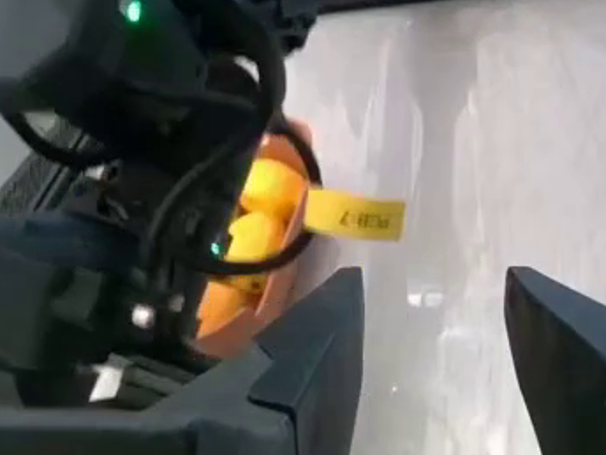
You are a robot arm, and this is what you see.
(1) Find the distance between the surface at [557, 154] and the camera. In centimeters, please. Roughly is fine. Write numbers in words.
Solution: Forty-six centimetres
(2) which is deeper the surface at [34, 314] or the yellow fruits located at [266, 208]
Solution: The yellow fruits located at [266, 208]
(3) distance from camera to the surface at [342, 327], in centimeters? Roughly is fine. Write numbers in words.
Solution: Eight centimetres
(4) Quick one: depth of the surface at [495, 20], in centimeters? Roughly is fine. Write numbers in words.
Solution: Sixty-three centimetres
(5) I'm wondering how far the yellow fruits located at [266, 208] is from the surface at [464, 279]. In centimeters, please. Roughly is fine. Write numbers in words.
Solution: Sixteen centimetres
(6) What distance separates the surface at [120, 67] from the camera, in centimeters? Roughly is fine. Write numbers in words.
Solution: Eighteen centimetres
(7) Who's closer to the camera, the surface at [464, 279] or the surface at [256, 380]?
Solution: The surface at [256, 380]
(8) Report the point-to-point distance between the surface at [342, 327] and the surface at [120, 67]. In centimeters, please. Roughly is fine. Write numbers in words.
Solution: Thirteen centimetres
